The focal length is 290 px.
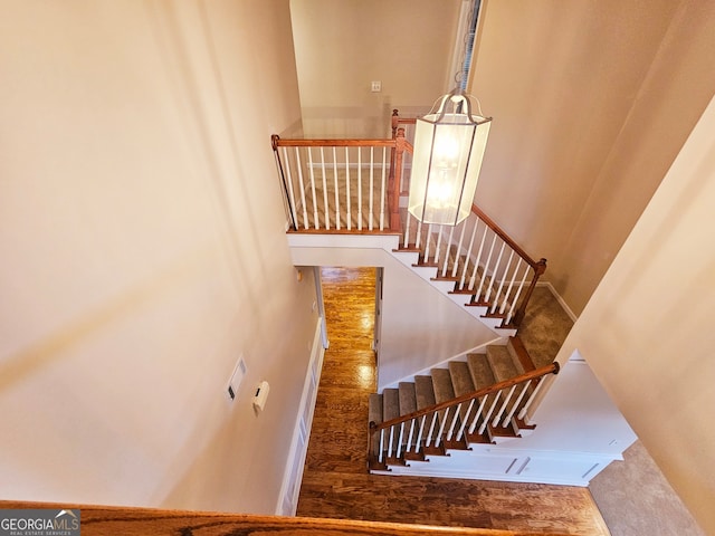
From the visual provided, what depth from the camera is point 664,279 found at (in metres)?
1.30

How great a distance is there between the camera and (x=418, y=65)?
11.8 ft

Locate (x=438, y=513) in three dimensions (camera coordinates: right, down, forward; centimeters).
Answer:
(76, 229, 272)

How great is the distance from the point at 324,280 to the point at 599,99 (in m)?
4.37

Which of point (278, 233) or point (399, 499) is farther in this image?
point (399, 499)

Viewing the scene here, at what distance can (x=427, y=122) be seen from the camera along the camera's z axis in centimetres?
126

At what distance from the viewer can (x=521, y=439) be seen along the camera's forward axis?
2469 millimetres

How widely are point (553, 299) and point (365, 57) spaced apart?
11.9 feet

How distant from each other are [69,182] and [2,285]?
0.28 meters

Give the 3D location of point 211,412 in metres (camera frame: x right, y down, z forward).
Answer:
(-0.66, 0.66, 1.32)

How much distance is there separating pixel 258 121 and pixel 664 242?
226cm

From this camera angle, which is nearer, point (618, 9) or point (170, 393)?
point (170, 393)

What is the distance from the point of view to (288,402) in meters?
2.54

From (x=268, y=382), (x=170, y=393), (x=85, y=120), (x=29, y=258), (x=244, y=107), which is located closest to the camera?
(x=29, y=258)

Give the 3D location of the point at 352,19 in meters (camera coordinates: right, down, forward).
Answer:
(-0.06, -2.88, 3.38)

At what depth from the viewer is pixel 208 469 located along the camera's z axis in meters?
1.30

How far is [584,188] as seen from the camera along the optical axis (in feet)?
9.04

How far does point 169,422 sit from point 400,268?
2008mm

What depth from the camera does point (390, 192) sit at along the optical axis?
2.57 metres

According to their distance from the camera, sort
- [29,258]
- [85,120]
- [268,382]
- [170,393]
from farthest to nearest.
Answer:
1. [268,382]
2. [170,393]
3. [85,120]
4. [29,258]

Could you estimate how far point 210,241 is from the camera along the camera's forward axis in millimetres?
1336

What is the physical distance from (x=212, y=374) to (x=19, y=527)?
1.01 m

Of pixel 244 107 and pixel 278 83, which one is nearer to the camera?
pixel 244 107
